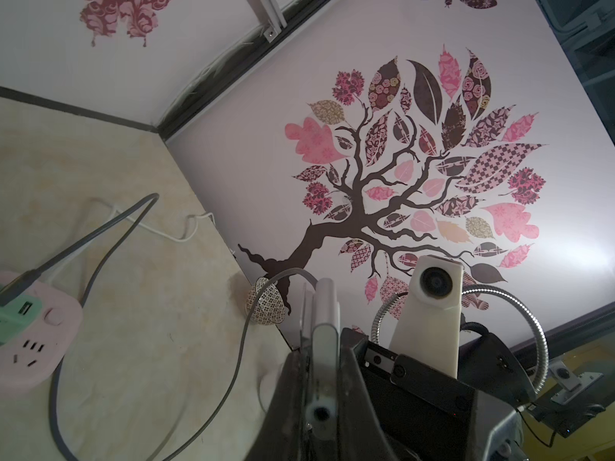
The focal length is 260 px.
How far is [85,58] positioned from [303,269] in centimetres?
63.5

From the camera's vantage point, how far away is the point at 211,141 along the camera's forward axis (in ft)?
2.476

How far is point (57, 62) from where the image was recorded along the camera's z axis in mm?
450

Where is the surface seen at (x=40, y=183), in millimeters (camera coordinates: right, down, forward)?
(-385, -64, 382)

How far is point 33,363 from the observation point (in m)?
0.266

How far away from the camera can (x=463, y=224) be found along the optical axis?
67.4 cm

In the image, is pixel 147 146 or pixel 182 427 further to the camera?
pixel 147 146

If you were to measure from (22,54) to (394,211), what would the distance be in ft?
2.550

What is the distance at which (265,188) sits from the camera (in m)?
0.750

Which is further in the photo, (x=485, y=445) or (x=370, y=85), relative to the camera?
(x=370, y=85)

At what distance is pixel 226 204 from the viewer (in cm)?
77.9

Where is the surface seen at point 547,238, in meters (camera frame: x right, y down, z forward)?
(0.617, 0.019, 0.643)

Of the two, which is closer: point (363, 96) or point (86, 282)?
point (86, 282)

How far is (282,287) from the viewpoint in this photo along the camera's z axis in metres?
0.790

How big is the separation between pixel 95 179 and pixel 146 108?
1.001ft

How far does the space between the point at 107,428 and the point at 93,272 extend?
7.53 inches

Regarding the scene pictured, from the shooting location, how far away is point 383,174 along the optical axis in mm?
688
